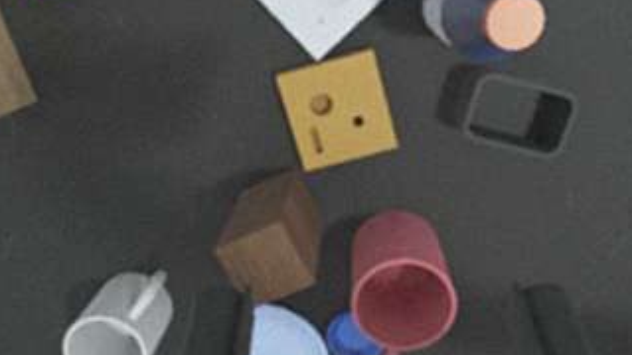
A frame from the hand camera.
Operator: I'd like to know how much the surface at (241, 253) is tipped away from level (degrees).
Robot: 1 degree
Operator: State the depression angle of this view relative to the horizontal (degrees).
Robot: 70 degrees
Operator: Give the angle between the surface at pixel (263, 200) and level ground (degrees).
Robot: 90 degrees
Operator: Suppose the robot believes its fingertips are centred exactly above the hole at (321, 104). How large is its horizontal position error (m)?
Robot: 0.05 meters
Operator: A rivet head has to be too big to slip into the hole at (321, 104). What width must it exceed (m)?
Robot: 0.02 meters
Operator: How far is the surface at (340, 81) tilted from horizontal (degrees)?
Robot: 0 degrees
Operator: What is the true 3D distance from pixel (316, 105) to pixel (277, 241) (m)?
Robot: 0.14 meters
